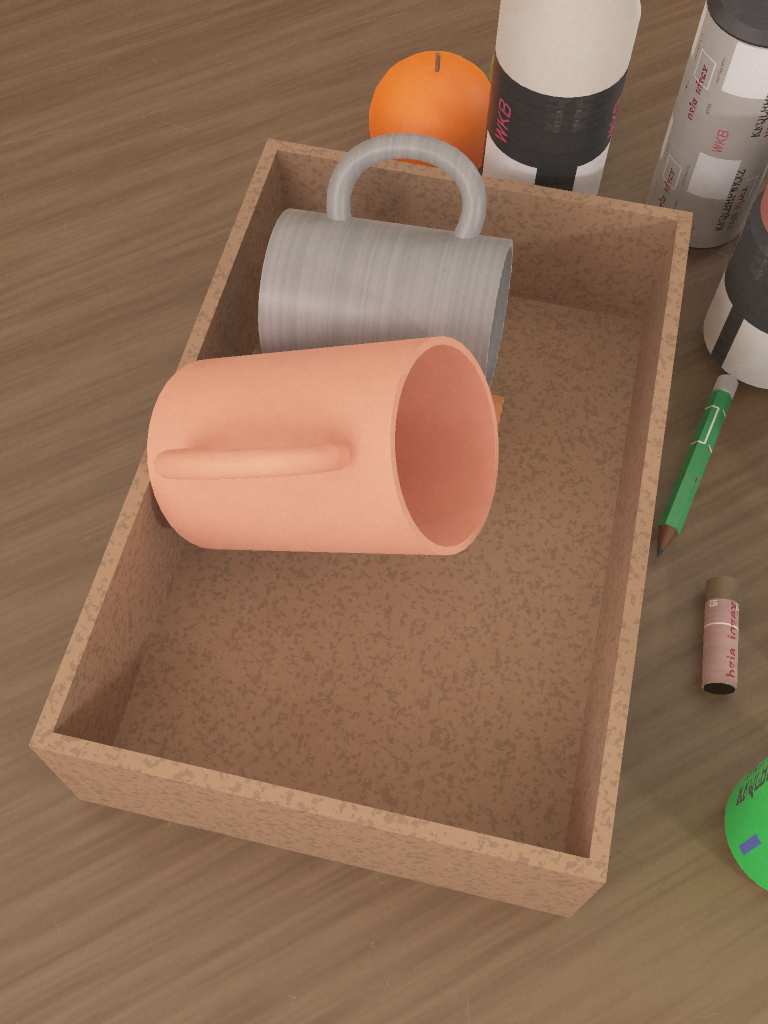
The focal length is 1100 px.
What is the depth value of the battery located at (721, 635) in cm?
About 46.7 centimeters

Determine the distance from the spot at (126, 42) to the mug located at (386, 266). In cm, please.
About 33.0 centimeters

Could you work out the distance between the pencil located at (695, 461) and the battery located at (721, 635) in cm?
About 8.9 centimeters

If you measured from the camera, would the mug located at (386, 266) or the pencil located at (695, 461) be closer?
The mug

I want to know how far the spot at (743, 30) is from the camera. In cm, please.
About 47.3 centimeters

